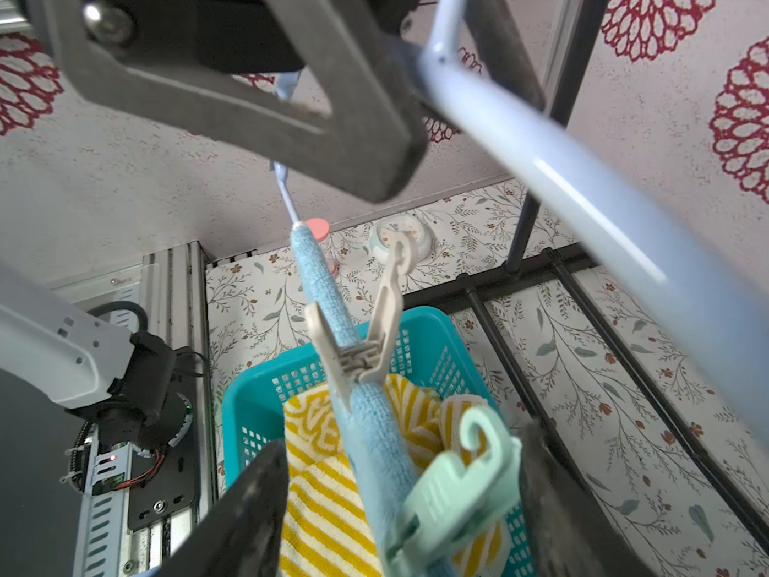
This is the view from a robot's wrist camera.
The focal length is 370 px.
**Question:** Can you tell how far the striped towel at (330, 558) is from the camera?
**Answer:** 0.336 m

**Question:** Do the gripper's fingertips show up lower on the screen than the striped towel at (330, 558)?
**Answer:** no

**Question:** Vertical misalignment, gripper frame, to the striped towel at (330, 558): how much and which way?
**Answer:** down: 0.293 m

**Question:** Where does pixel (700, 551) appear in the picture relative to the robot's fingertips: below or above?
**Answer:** below

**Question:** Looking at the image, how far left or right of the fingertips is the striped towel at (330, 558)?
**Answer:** left: 0.070 m

